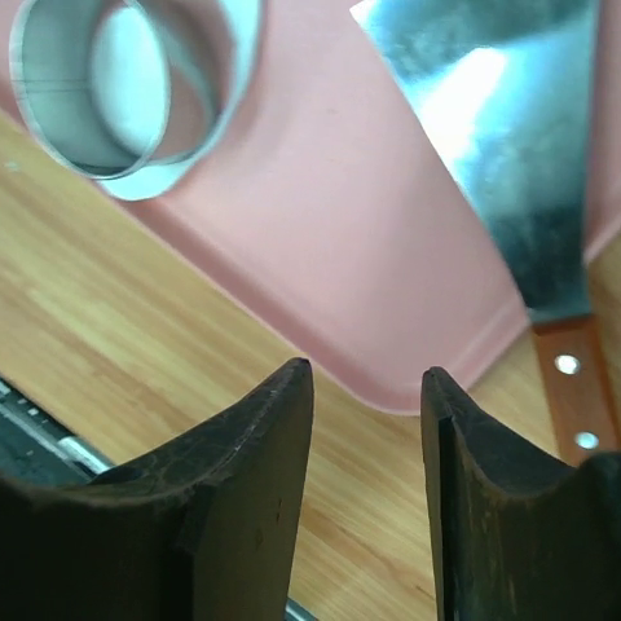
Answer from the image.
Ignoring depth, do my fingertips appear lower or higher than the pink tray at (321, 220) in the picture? lower
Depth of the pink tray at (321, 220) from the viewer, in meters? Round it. 0.23
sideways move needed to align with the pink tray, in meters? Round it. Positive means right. -0.02
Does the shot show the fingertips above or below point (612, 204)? below
